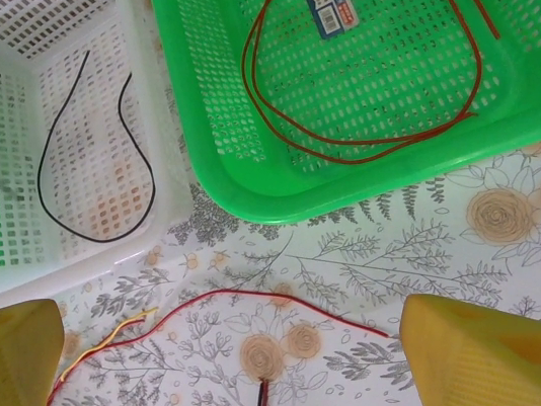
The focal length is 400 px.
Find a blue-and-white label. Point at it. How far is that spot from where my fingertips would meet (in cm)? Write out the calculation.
Where the fingertips would meet: at (231, 315), depth ≈ 9.3 cm
Blue-and-white label: at (335, 15), depth ≈ 35.5 cm
Ahead = object depth − fingertip depth = 35.5 − 9.3 = 26.2 cm
Right of the fingertips ≈ 9.7 cm
Down from the fingertips ≈ -17.0 cm
Straight-line distance = √(ahead² + right² + down²) = √(26.2² + 9.7² + (-17.0)²) = 32.7 cm
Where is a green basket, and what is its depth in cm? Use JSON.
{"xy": [396, 76], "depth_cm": 32.5}
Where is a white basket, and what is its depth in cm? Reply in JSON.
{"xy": [65, 2], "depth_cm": 46.3}
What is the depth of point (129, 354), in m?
0.39
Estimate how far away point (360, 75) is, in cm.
33.9
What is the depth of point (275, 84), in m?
0.37
